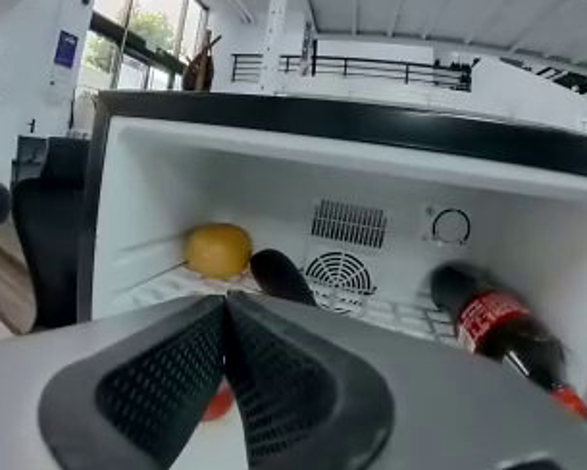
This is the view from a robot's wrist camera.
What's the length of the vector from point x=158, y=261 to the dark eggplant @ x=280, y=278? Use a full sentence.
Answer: The actual distance between point x=158, y=261 and the dark eggplant @ x=280, y=278 is close to 12.5 cm.
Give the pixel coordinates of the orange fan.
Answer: I can't spot any orange fan.
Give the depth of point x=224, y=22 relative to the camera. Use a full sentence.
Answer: In camera coordinates, point x=224, y=22 has a depth of 541.7 cm.
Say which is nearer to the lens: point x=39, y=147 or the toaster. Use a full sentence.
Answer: I can't answer that: there isn't a toaster in the photo.
